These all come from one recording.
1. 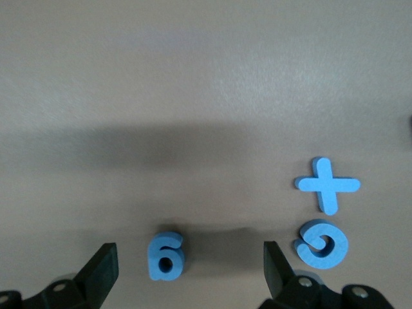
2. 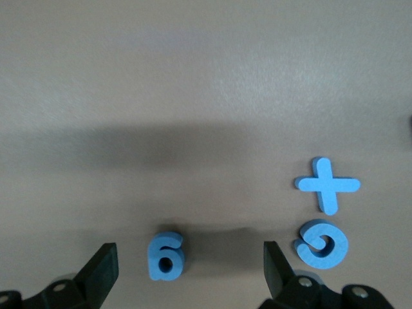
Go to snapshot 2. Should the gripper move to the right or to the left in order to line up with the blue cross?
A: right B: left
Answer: A
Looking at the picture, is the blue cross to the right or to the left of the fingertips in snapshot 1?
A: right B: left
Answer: A
